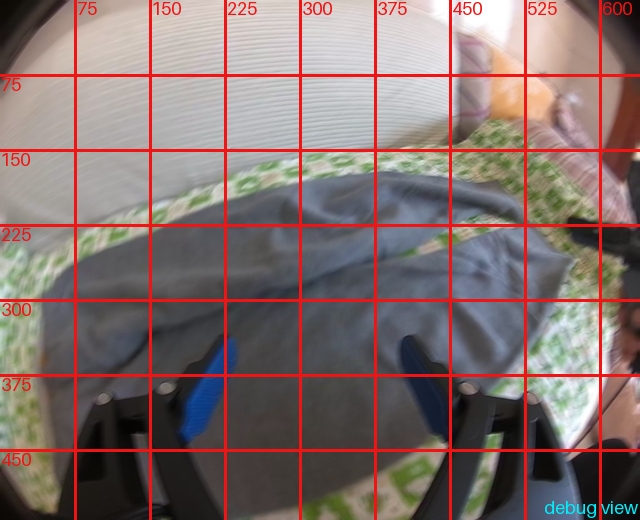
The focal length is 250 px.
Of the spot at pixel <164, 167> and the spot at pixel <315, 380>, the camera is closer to the spot at pixel <315, 380>.
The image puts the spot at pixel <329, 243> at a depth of 25 cm.
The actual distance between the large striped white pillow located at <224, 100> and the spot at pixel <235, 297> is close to 34 cm.
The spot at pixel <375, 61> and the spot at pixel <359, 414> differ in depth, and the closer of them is the spot at pixel <359, 414>.
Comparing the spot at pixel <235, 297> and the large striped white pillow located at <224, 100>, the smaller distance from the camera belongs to the spot at pixel <235, 297>.
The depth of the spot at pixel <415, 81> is 41 cm.
